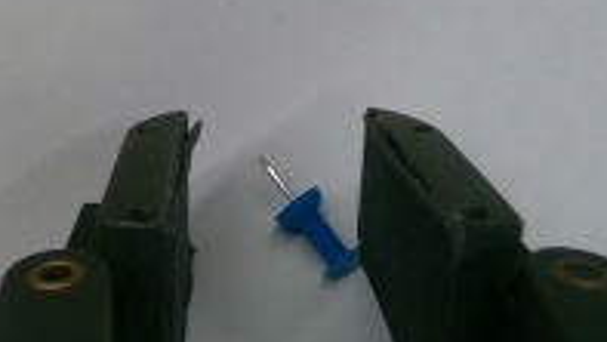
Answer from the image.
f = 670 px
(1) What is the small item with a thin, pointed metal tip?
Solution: It is a pushpin.
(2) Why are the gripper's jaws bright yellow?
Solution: The gripper's jaws are not bright yellow; they are dark, nearly black.
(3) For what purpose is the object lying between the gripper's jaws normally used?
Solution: It is normally used to fasten paper or similar items to a board or wall.
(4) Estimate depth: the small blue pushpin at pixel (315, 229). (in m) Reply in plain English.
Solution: The depth is 0.112 m.
